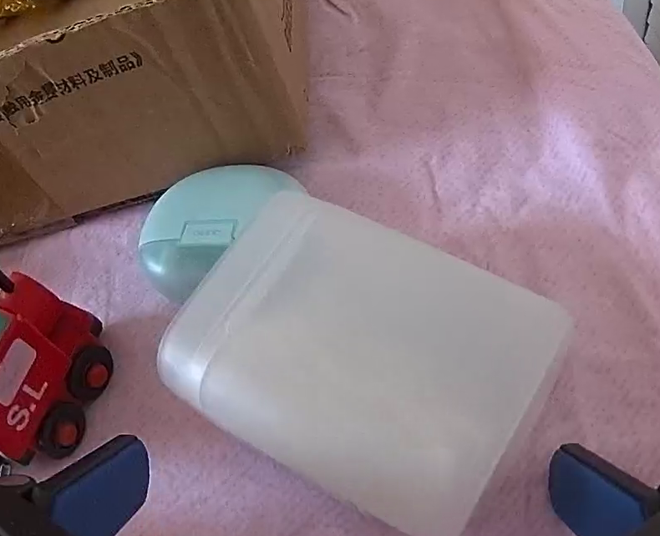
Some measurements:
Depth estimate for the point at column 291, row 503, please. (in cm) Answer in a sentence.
The distance from the camera to the point at column 291, row 503 is 15.8 centimeters.
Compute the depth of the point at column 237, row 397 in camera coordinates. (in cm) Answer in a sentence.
The distance between the camera and the point at column 237, row 397 comes out to 12.6 centimeters.
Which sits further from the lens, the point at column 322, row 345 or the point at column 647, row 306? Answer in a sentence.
Comparing the point at column 647, row 306 with the point at column 322, row 345, the object at greater depth is the point at column 647, row 306.
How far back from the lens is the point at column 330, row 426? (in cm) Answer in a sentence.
The point at column 330, row 426 sits 12.0 centimeters from the camera.
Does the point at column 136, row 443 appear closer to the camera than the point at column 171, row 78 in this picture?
Yes
